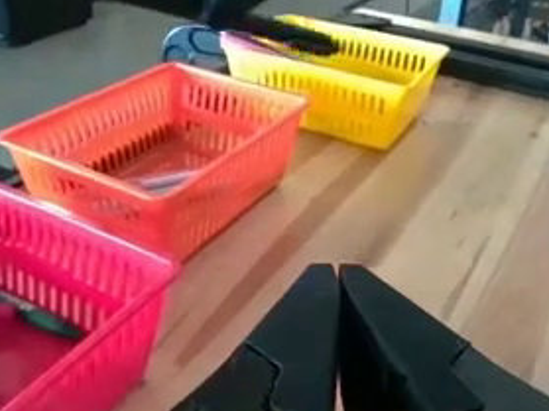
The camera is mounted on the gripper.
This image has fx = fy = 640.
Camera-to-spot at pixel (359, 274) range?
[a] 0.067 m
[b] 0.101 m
b
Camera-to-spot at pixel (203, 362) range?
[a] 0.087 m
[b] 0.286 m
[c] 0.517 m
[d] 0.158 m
b
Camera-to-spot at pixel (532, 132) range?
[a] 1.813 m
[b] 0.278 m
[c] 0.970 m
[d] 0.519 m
d
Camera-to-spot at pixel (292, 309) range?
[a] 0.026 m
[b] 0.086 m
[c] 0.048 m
b
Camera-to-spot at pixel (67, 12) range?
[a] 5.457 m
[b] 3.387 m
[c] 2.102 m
b
